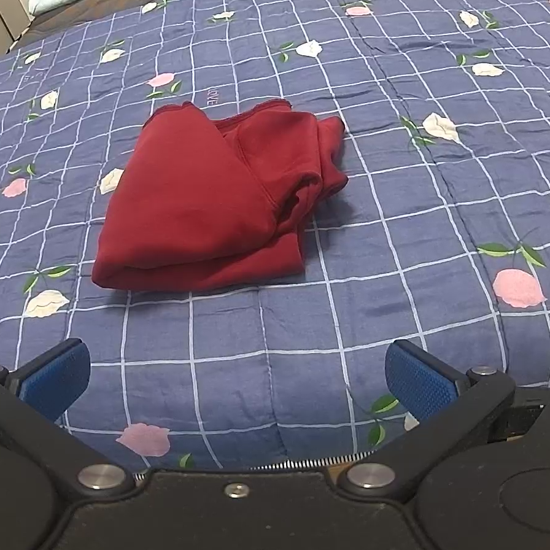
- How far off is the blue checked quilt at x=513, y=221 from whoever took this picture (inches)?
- about 15.5 inches
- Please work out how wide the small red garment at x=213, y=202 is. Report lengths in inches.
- about 9.2 inches
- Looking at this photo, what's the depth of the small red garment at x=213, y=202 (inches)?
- about 17.1 inches
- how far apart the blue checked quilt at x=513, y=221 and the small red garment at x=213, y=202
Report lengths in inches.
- about 11.7 inches
